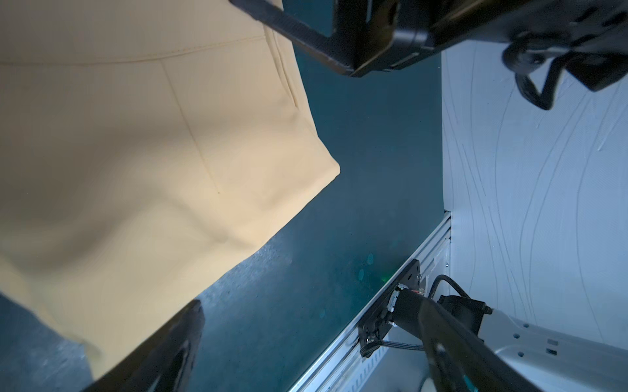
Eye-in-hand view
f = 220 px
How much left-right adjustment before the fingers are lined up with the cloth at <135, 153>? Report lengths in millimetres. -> I'd say 114 millimeters to the left.
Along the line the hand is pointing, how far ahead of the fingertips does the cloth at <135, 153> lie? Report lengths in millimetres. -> 80 millimeters or so.
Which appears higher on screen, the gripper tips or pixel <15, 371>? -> In the camera image, the gripper tips appear higher than pixel <15, 371>.
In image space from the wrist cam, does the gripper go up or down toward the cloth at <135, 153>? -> Looks like up.
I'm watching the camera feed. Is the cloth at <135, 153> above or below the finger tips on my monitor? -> The cloth at <135, 153> appears above the finger tips in the image.
